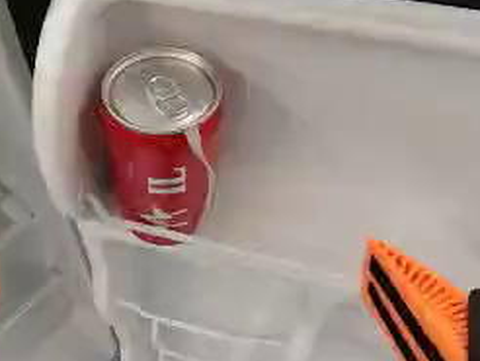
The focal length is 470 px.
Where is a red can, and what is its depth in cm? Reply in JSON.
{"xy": [162, 153], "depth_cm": 20.2}
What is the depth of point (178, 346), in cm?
40.6
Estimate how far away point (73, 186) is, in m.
0.230
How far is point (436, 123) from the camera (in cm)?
21.5
